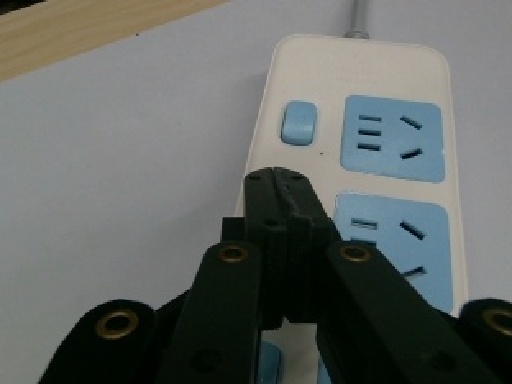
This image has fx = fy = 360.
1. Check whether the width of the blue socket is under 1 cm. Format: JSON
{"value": false}
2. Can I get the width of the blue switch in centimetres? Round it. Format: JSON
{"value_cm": 1}
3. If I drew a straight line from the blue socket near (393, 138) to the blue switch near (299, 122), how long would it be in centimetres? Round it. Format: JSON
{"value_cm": 3}
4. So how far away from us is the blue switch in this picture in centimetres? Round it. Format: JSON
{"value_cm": 13}
